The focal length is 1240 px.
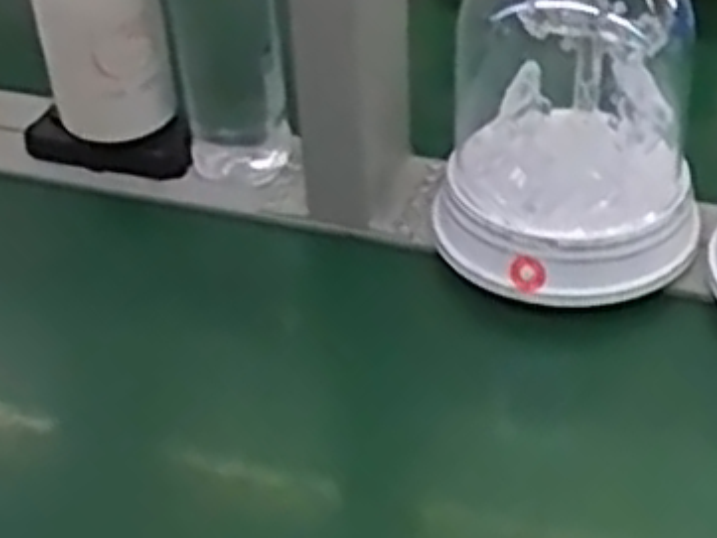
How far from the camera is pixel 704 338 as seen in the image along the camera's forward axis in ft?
2.277

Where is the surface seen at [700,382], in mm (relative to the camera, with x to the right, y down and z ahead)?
(203, 67, 726)

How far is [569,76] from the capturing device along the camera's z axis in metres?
0.718

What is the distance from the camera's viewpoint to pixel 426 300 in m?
0.801

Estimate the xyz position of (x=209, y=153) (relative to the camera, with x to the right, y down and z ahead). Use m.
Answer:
(-0.094, -0.074, 0.802)

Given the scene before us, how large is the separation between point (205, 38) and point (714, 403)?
0.379m

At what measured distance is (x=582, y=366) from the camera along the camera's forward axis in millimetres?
770

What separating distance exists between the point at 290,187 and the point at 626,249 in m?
0.219

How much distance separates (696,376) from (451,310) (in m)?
0.162

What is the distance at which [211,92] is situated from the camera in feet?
2.570

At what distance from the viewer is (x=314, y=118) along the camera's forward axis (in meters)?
0.706

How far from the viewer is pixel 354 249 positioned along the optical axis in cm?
75.8

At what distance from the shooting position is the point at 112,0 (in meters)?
0.720

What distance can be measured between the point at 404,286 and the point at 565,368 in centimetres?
11.5

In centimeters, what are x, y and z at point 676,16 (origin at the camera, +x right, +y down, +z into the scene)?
(16.6, -13.2, 64.2)

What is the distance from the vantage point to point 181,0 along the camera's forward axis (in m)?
0.755
